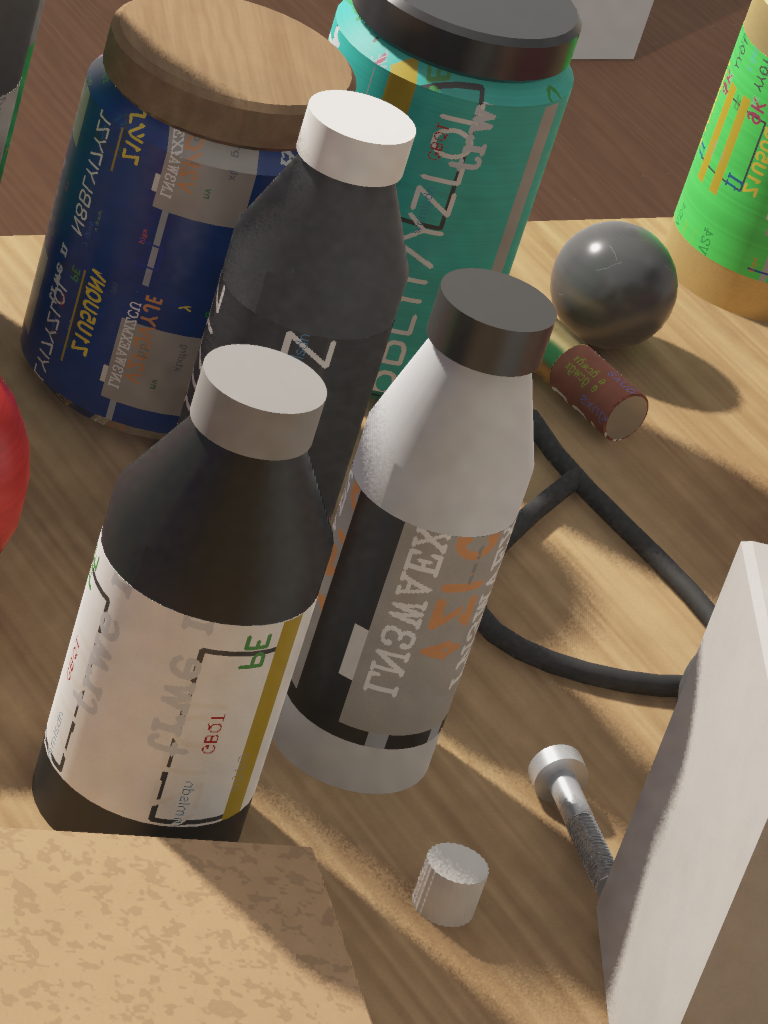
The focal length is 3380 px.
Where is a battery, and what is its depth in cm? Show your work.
Position in the image: (591, 385)
Endpoints: (570, 404), (606, 363)
Span in pixels = √((606 - 570)² + (404 - 363)²) = 55 px
True span ≈ 1.8 cm
Distance from the camera = focal length × true span / span in pixels = 3380 × 1.8 / 55 = 110.6 cm
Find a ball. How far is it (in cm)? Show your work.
Position in the image: (614, 284)
Endpoints: (569, 239), (659, 329)
Span in pixels = √((659 - 569)² + (329 - 239)²) = 127 px
True span ≈ 4.2 cm
Distance from the camera = focal length × true span / span in pixels = 3380 × 4.2 / 127 = 111.8 cm
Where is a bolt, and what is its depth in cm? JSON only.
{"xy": [564, 788], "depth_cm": 89.6}
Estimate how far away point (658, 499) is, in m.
1.063
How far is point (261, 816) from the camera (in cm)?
86.7
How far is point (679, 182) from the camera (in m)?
3.552
